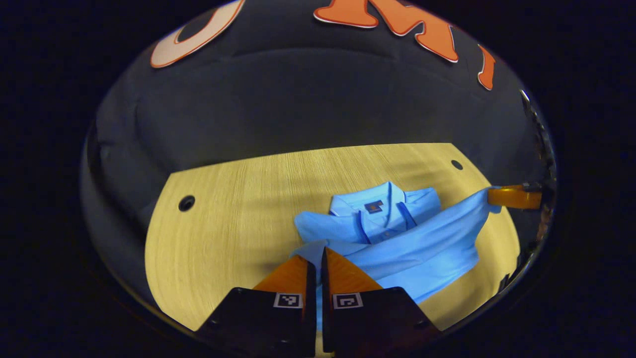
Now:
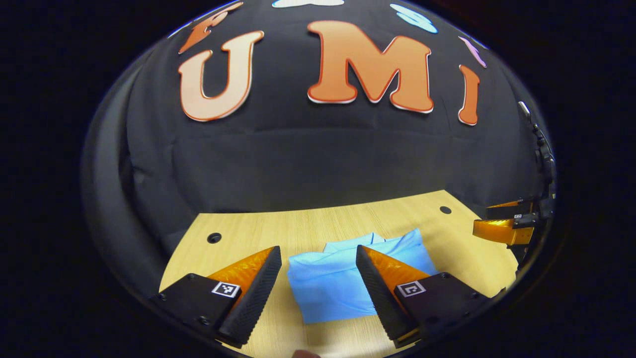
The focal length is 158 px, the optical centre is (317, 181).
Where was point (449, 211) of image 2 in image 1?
[460, 166]
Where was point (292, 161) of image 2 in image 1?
[286, 89]
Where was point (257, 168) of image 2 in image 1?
[236, 102]
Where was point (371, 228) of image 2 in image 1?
[385, 176]
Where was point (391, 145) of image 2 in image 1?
[411, 81]
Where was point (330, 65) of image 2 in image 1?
out of view
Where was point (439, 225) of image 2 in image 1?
[454, 180]
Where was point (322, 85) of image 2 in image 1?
[334, 8]
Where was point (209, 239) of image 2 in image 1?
[182, 206]
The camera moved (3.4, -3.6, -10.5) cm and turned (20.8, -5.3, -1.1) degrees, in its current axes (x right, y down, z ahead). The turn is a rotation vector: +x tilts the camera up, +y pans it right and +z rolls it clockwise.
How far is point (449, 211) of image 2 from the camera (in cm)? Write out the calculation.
Match in image 1: (460, 166)
Lens distortion: too large to triangulate
Estimated depth ~ 48.0 cm
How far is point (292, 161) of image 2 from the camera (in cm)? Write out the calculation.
Match in image 1: (286, 89)
Lens distortion: too large to triangulate
Estimated depth ~ 40.3 cm
